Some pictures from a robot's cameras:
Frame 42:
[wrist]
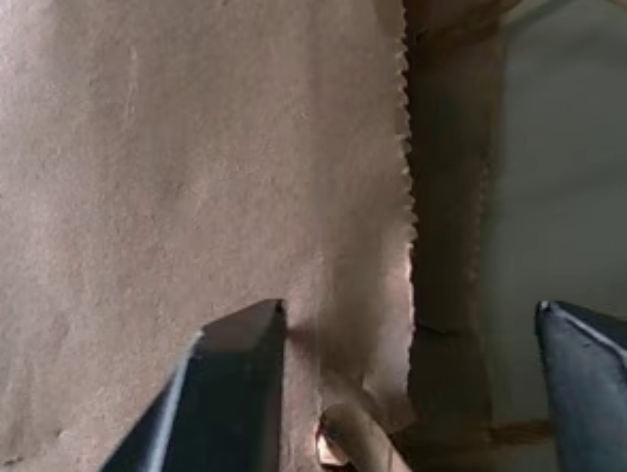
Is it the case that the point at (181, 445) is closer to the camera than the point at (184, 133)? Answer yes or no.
yes
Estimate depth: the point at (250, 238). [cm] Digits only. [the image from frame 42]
11.5
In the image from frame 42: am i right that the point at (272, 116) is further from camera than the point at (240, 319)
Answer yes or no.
yes
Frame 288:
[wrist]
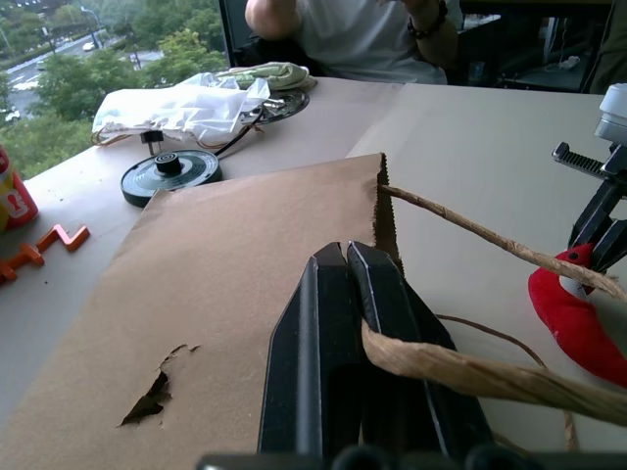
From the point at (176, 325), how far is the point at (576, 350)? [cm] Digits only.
21.5
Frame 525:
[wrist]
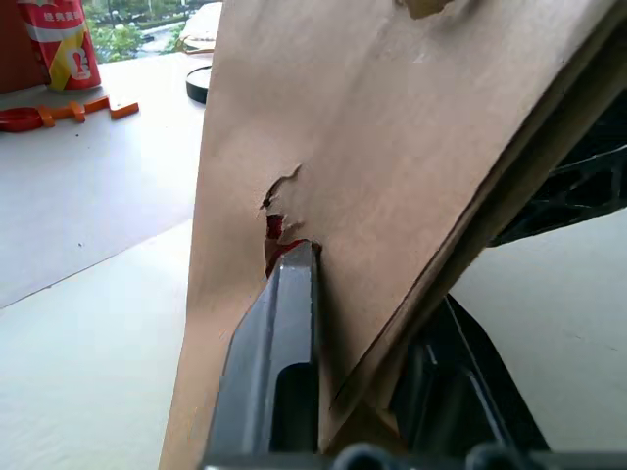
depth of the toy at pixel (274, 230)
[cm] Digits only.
10.8
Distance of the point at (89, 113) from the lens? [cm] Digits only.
34.7
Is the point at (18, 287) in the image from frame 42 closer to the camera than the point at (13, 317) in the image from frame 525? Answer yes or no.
yes
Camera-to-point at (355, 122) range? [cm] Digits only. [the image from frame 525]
8.6
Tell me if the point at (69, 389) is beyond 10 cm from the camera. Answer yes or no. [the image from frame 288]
yes
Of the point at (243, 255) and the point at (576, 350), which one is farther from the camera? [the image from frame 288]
point at (576, 350)
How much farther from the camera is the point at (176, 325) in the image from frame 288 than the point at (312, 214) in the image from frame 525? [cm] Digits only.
4.0
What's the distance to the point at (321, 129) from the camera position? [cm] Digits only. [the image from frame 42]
11.8
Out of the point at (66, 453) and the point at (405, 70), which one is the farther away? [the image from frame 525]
point at (66, 453)
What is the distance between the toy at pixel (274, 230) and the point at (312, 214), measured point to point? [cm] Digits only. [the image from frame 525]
1.6
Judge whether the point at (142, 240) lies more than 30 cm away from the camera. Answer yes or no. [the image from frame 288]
no
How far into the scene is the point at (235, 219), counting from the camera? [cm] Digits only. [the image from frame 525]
13.0
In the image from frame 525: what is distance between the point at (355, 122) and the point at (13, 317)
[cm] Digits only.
16.1
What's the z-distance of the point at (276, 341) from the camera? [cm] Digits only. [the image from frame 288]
6.5
